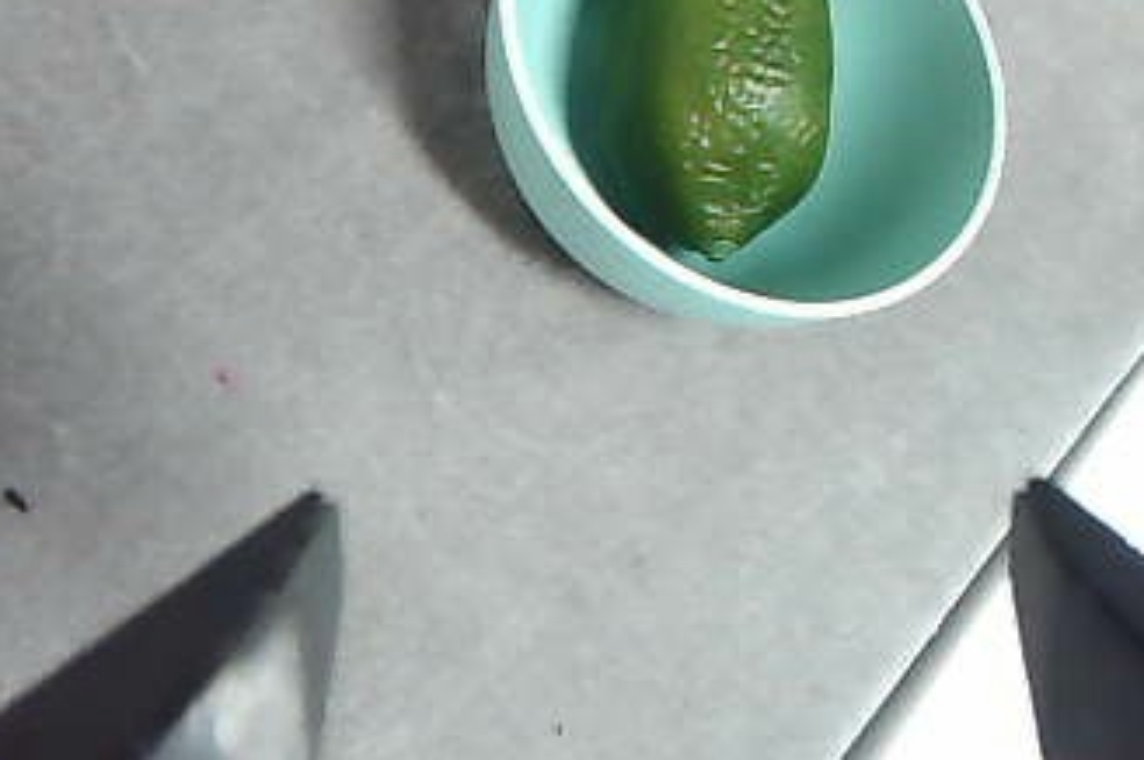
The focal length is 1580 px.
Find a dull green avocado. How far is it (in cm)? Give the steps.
Pixel: (713, 78)
Edge pixels: (598, 81), (831, 81)
Size in the image = 831 - 598 = 233 px
Physical size ~ 5.3 cm
Distance from the camera = focal length * physical size / size in the image = 1580 * 5.3 / 233 = 35.9 cm
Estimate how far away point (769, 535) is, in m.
0.357
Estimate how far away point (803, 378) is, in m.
0.378
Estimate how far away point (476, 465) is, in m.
0.335
